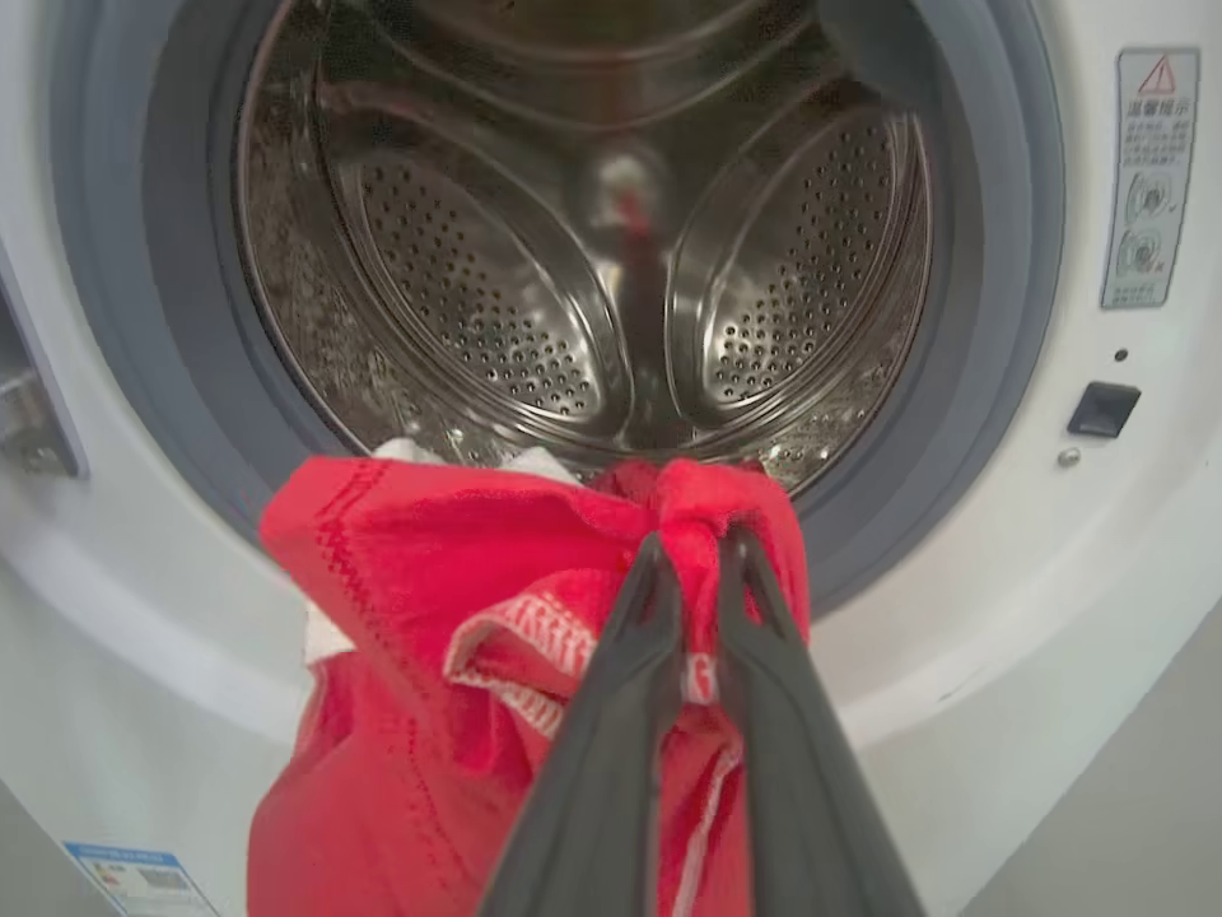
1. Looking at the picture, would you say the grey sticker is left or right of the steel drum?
right
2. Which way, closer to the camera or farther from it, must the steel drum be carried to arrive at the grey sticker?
closer
